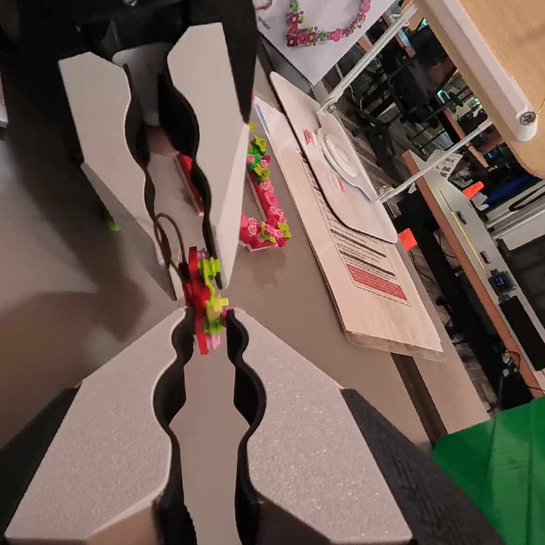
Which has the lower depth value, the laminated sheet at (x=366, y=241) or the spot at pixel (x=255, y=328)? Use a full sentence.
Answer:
Looking at the laminated sheet at (x=366, y=241) and the spot at pixel (x=255, y=328), what sits nearer the lens is the spot at pixel (x=255, y=328).
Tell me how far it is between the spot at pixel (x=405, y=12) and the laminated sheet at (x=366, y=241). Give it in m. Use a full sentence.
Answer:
The straight-line distance between the spot at pixel (x=405, y=12) and the laminated sheet at (x=366, y=241) is 0.233 metres.
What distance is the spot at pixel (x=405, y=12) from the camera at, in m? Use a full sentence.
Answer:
Along the camera's viewing axis, the spot at pixel (x=405, y=12) is 0.509 metres out.
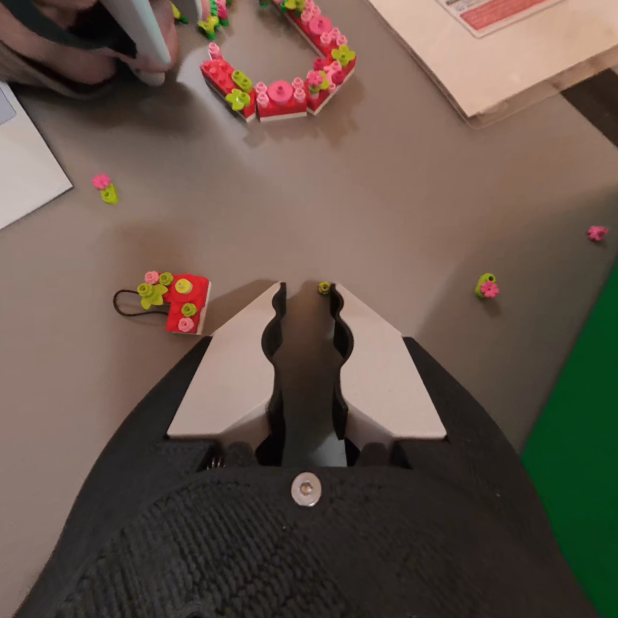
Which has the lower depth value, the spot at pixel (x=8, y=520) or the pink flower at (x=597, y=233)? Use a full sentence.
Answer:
Looking at the spot at pixel (x=8, y=520) and the pink flower at (x=597, y=233), what sits nearer the lens is the spot at pixel (x=8, y=520).
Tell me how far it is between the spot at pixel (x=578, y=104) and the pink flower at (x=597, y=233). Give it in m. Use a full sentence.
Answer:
The straight-line distance between the spot at pixel (x=578, y=104) and the pink flower at (x=597, y=233) is 0.102 metres.
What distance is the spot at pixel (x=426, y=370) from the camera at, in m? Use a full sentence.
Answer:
Along the camera's viewing axis, the spot at pixel (x=426, y=370) is 0.081 metres out.
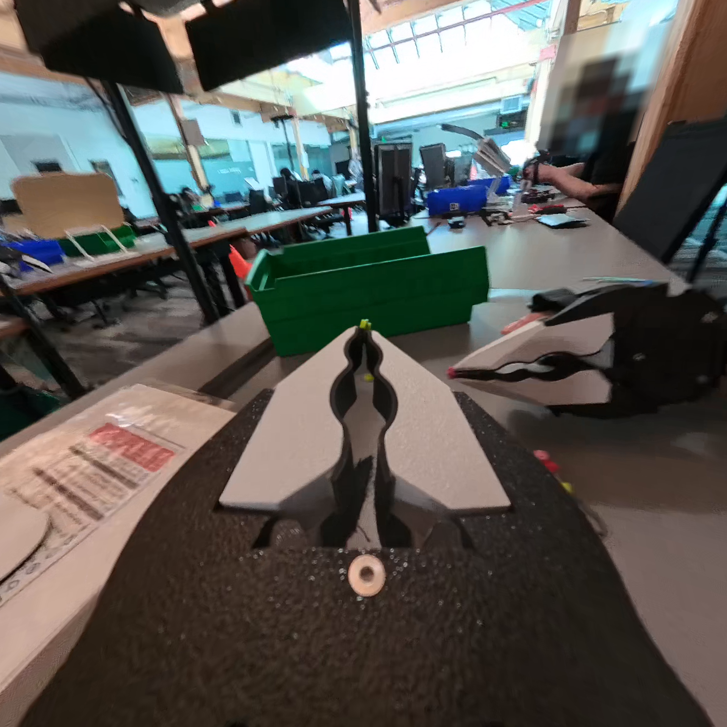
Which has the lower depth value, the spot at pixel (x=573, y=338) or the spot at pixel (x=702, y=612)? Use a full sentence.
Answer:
Looking at the spot at pixel (x=573, y=338) and the spot at pixel (x=702, y=612), what sits nearer the lens is the spot at pixel (x=702, y=612).
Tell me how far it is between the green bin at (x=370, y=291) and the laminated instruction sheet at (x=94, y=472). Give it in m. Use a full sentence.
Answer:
The straight-line distance between the green bin at (x=370, y=291) and the laminated instruction sheet at (x=94, y=472) is 0.313 metres.
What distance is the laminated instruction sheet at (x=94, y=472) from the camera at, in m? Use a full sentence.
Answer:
Along the camera's viewing axis, the laminated instruction sheet at (x=94, y=472) is 0.258 metres out.
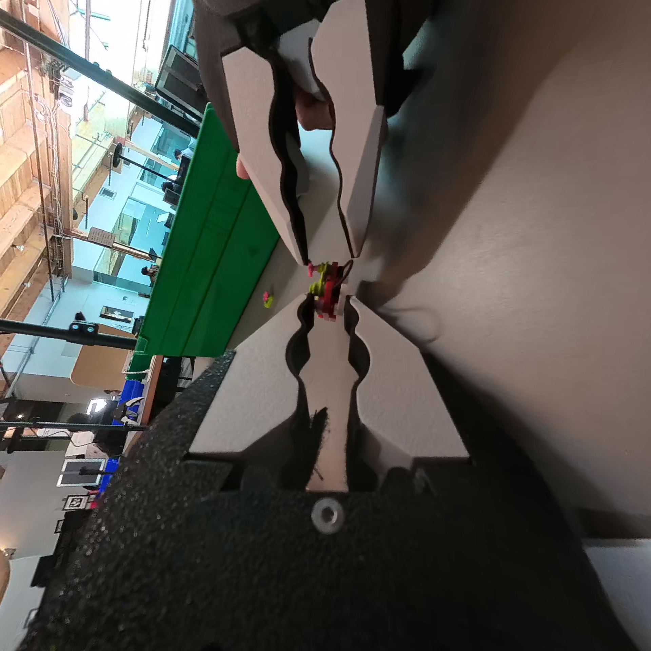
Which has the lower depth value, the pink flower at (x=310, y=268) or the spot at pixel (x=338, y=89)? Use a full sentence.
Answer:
Looking at the pink flower at (x=310, y=268) and the spot at pixel (x=338, y=89), what sits nearer the lens is the spot at pixel (x=338, y=89).
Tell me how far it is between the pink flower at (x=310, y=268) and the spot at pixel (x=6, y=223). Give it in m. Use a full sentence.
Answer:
The straight-line distance between the pink flower at (x=310, y=268) and the spot at pixel (x=6, y=223) is 6.973 metres.
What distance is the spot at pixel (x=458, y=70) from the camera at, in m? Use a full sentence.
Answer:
Along the camera's viewing axis, the spot at pixel (x=458, y=70) is 0.146 metres out.
